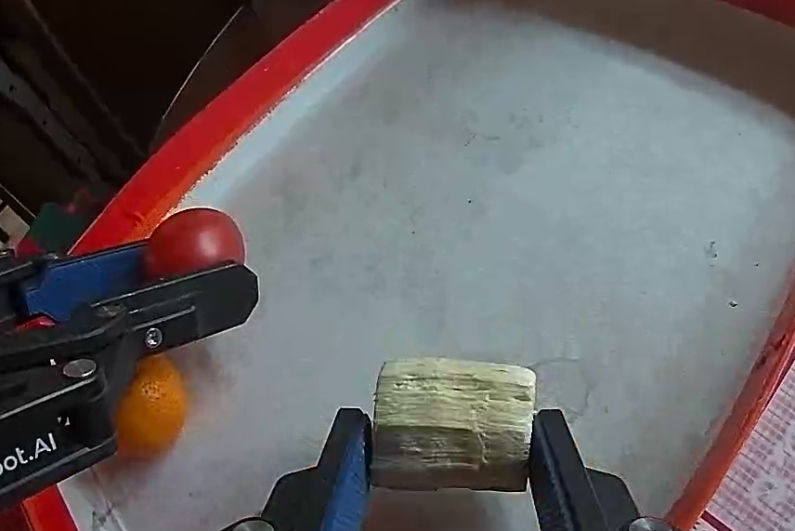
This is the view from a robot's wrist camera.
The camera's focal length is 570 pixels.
- To put a marker next to the beige cut chunk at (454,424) on the side nearest the tomato at (196,239), should it go on the left or right of the beige cut chunk in the photo?
- left
- Which one, the tomato at (196,239) or the beige cut chunk, is not the leftmost of the two?
- the beige cut chunk
- If y increases upward from the bottom of the image, is the y of the tomato at (196,239) minus the y of the beige cut chunk positive or negative?
- positive
